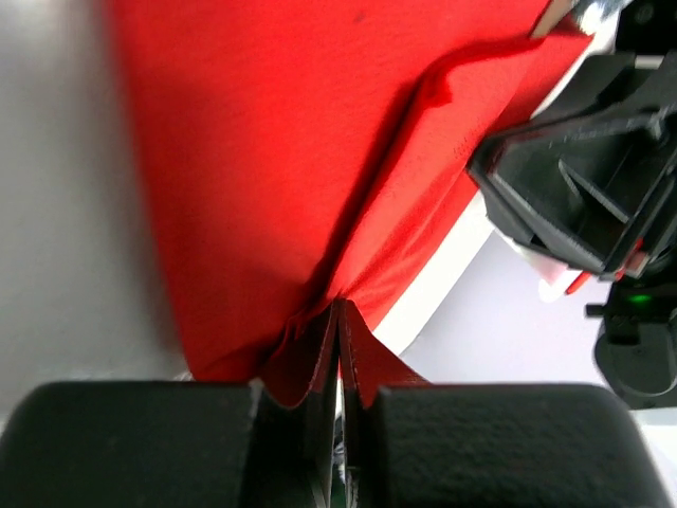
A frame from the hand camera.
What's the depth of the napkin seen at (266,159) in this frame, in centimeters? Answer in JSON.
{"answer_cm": 7.4}
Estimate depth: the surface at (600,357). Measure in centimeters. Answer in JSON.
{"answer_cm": 27.4}
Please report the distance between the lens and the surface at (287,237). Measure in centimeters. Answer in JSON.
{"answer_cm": 9.5}
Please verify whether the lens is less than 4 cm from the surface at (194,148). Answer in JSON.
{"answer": false}
